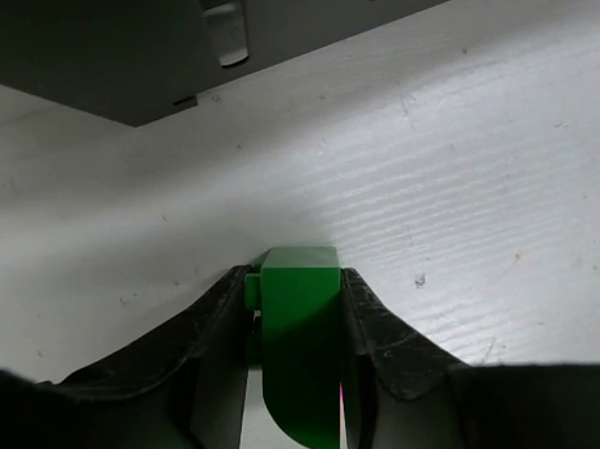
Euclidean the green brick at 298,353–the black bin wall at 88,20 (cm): 8.7
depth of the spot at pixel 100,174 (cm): 14.9
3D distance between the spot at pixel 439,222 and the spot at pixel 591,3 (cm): 8.3
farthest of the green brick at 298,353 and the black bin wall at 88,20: green brick
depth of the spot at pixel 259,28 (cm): 9.1
